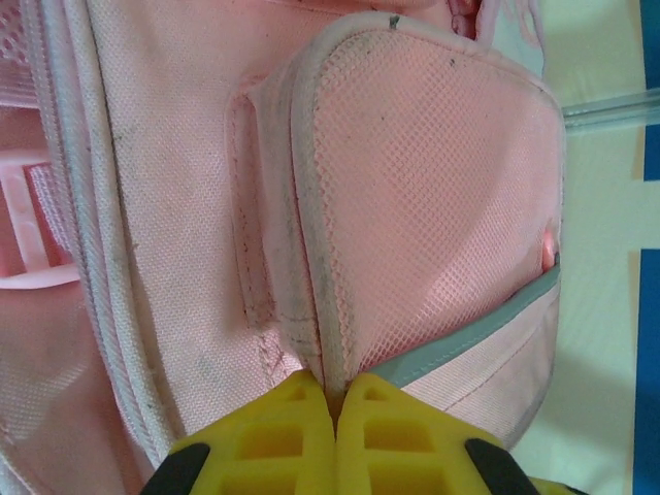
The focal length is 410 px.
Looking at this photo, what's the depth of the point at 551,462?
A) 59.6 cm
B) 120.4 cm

A) 59.6 cm

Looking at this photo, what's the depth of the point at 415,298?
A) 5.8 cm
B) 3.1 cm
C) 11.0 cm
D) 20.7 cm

C) 11.0 cm

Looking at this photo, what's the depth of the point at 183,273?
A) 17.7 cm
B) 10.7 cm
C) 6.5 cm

B) 10.7 cm

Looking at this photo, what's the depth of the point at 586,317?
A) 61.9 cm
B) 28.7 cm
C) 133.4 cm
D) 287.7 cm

A) 61.9 cm

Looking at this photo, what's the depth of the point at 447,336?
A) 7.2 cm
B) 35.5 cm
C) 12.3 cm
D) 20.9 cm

C) 12.3 cm

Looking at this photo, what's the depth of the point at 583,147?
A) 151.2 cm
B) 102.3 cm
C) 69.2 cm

C) 69.2 cm

